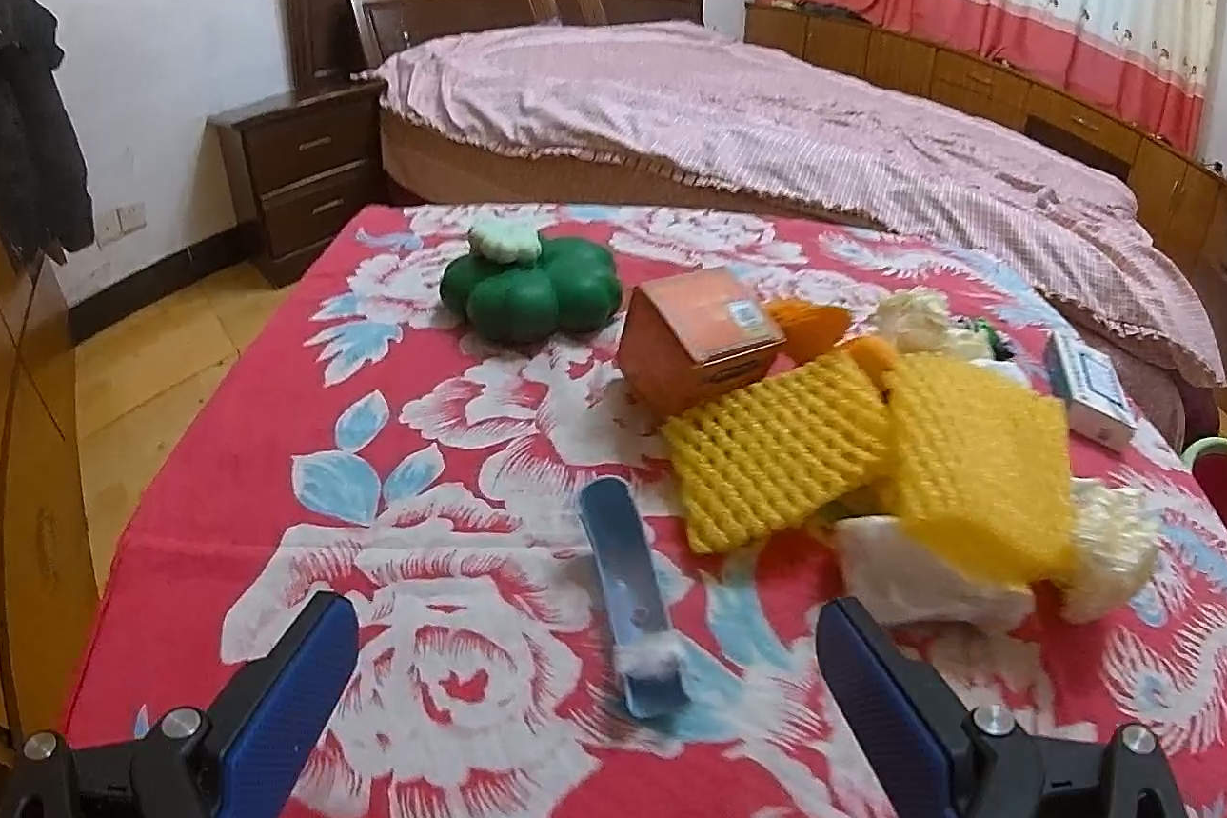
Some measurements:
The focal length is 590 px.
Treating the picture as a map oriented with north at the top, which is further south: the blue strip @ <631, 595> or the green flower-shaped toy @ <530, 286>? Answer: the blue strip
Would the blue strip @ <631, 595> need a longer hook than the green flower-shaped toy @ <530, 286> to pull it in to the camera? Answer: no
